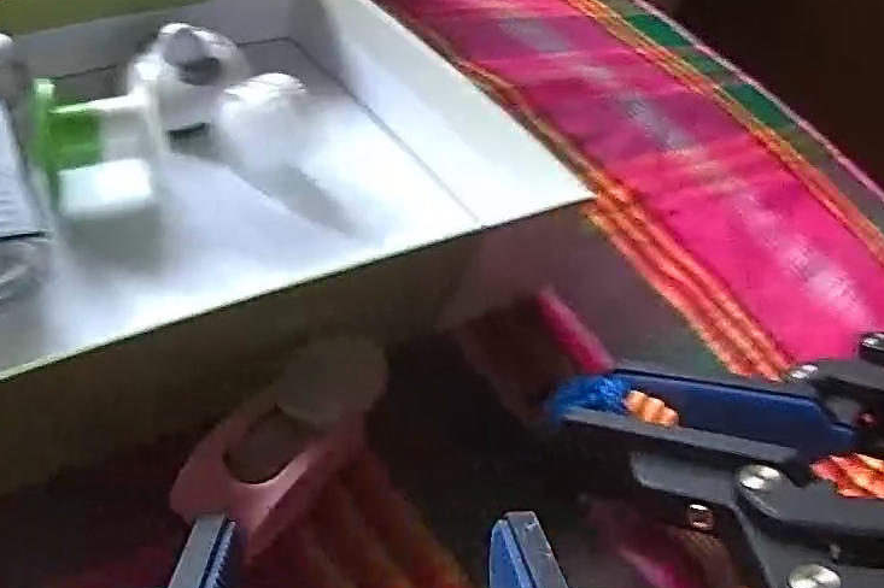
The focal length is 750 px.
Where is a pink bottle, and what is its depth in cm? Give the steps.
Position in the image: (261, 469)
Edge pixels: (248, 400), (327, 479)
Apparent span = √((327 − 248)² + (479 − 400)²) = 112 px
True span ≈ 2.1 cm
Depth = focal length × true span ÷ apparent span = 750 × 2.1 ÷ 112 = 14.1 cm
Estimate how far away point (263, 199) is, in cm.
20.2
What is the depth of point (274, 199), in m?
0.203
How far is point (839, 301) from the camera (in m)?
0.239
